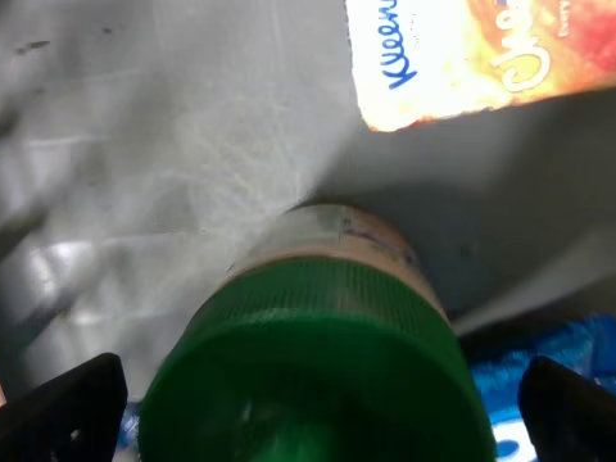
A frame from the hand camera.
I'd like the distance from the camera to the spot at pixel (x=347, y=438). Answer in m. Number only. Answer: 0.068
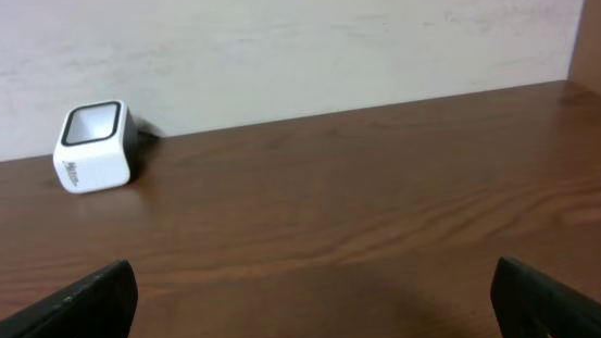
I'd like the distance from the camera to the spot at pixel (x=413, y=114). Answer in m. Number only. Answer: 0.573
